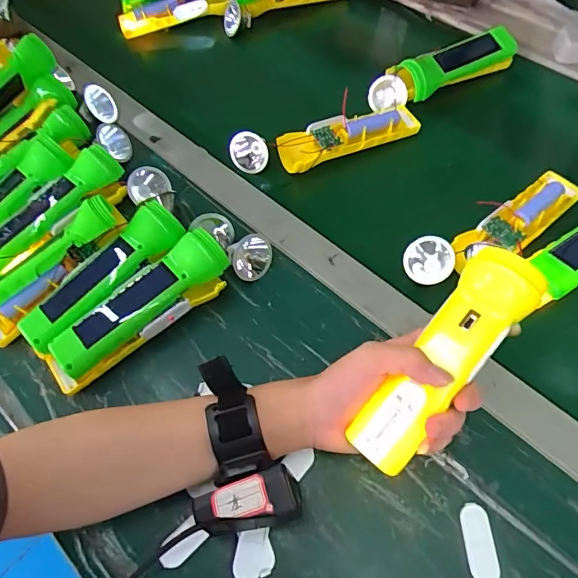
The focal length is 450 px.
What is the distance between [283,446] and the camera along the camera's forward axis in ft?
1.071

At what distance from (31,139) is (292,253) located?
300 millimetres

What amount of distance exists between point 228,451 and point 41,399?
0.615ft

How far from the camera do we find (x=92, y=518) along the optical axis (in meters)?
0.319

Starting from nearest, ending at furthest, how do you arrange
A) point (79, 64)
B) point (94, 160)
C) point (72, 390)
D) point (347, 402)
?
1. point (347, 402)
2. point (72, 390)
3. point (94, 160)
4. point (79, 64)

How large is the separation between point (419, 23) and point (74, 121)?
19.54 inches

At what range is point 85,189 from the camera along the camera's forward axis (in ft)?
1.464

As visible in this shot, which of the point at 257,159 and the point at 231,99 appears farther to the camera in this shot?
the point at 231,99

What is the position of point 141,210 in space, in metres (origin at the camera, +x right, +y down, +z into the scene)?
(-0.136, -0.073, 0.419)

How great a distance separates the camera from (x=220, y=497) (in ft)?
0.998

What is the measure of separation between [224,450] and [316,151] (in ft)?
1.042

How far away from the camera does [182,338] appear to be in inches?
16.07

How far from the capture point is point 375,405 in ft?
0.988

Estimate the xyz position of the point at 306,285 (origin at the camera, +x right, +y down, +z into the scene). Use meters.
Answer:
(0.016, -0.003, 0.426)

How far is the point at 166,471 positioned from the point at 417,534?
0.607 ft

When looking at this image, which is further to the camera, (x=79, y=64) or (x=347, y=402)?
(x=79, y=64)

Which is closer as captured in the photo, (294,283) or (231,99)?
(294,283)

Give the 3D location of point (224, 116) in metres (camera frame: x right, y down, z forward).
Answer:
(-0.117, -0.316, 0.827)

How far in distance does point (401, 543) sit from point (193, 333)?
236mm

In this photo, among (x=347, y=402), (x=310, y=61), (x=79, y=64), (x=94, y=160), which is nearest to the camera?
(x=347, y=402)

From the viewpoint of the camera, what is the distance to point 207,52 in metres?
0.681

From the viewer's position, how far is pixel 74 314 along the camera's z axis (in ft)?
1.249

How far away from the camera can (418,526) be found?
0.328 metres
